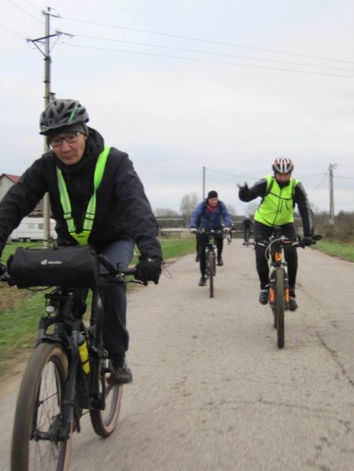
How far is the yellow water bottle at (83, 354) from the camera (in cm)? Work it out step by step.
Opposite edges: (80, 334), (86, 374)
Real span ≈ 21.9 cm
Span in the image = √((86 - 80)² + (374 - 334)²) = 40 px
Focal length ≈ 490 px
Depth = focal length · real span / span in the image = 490 · 21.9 / 40 = 268.3 cm
